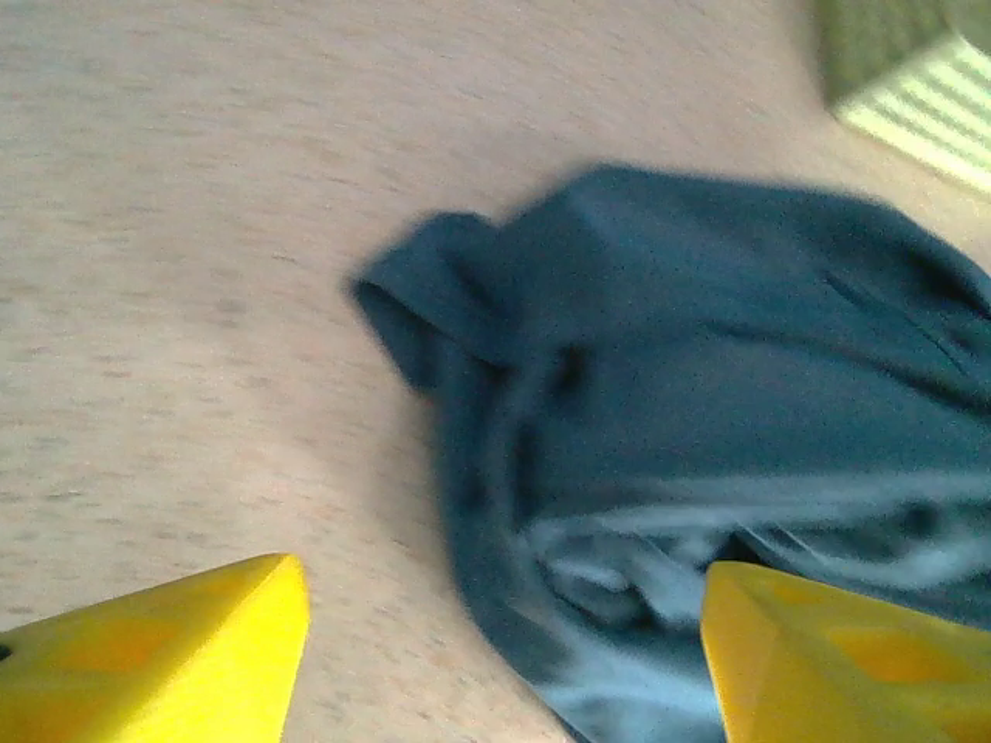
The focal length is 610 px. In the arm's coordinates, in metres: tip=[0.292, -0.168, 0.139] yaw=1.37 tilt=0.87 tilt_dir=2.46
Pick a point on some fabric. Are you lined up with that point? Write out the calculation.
Fabric: pixel (683, 372)
Spot straight below the gripper: (322, 561)
Gap right in the picture: about 0.069 m
Gap up in the picture: about 0.051 m
Picture right, in the arm's axes = (cos(yaw), sin(yaw)) = (cos(1.37), sin(1.37)) = (0.199, 0.980)
Picture up, in the arm's axes = (-sin(yaw), cos(yaw)) = (-0.980, 0.199)
Move = gap right * picture right + gap up * picture up = 0.069 * (0.199, 0.980) + 0.051 * (-0.980, 0.199) = (-0.036, 0.078) m
New position = tip + move = (0.292, -0.168) + (-0.036, 0.078) = (0.256, -0.090) m
Distance to move = sqrt((-0.036)^2 + 0.078^2) = 0.086 m
Lined up (within 0.02 m)? 0.086 >= 0.02, so no
